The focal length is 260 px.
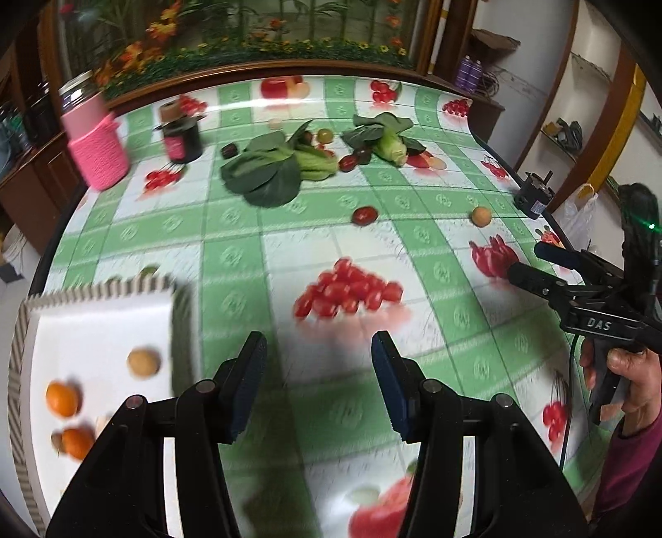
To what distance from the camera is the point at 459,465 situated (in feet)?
0.136

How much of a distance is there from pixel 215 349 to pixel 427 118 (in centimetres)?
56.0

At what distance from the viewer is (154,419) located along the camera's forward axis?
0.061 metres

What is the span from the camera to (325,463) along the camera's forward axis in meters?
0.135

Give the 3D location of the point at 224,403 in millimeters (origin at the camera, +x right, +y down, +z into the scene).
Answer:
(-30, 42, 70)

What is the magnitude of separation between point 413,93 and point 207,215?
0.468 meters

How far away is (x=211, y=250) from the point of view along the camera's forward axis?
0.735 feet

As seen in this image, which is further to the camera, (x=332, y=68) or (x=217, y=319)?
(x=332, y=68)

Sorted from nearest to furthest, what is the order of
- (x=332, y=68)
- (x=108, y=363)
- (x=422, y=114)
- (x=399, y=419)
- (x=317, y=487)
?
1. (x=399, y=419)
2. (x=317, y=487)
3. (x=108, y=363)
4. (x=422, y=114)
5. (x=332, y=68)

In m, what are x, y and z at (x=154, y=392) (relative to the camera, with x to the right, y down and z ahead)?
(-0.123, 0.091, 0.146)

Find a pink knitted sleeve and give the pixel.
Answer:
[96,142]

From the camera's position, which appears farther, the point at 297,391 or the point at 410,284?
the point at 410,284

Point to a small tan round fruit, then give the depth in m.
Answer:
(143, 363), 0.140 m

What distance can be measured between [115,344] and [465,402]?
24.3cm

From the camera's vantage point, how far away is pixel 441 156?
0.377 meters

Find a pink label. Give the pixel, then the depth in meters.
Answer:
[174, 147], 0.278 meters

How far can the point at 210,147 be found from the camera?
0.331 m

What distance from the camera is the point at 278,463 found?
0.437 feet

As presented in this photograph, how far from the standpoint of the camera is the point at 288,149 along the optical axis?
0.914 feet

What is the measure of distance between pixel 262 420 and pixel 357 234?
0.613ft
